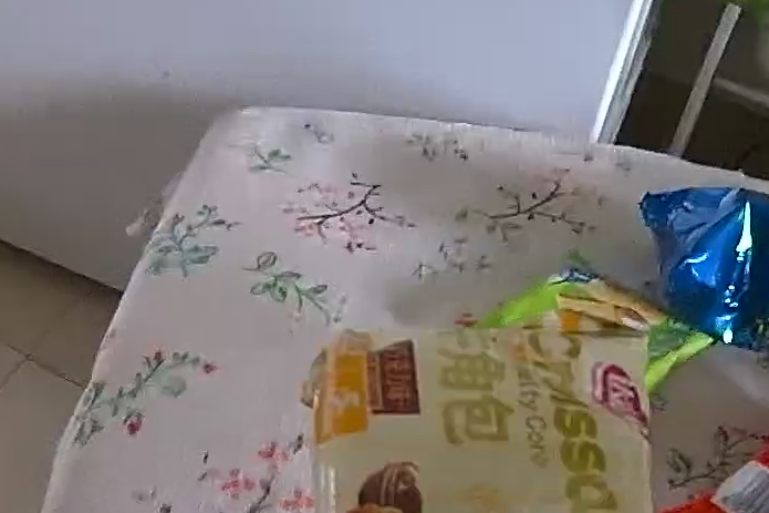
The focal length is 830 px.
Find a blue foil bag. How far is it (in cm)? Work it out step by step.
Pixel: (738, 265)
Opposite edges: (737, 188), (747, 348)
Apparent size = √((747 − 737)² + (348 − 188)²) = 160 px
Physical size ≈ 6.1 cm
Depth = focal length × physical size / apparent size = 830 × 6.1 / 160 = 31.6 cm
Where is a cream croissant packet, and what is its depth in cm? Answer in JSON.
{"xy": [480, 465], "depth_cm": 13.0}
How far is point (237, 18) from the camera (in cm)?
41.9
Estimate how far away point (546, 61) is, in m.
0.39
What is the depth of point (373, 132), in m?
0.39
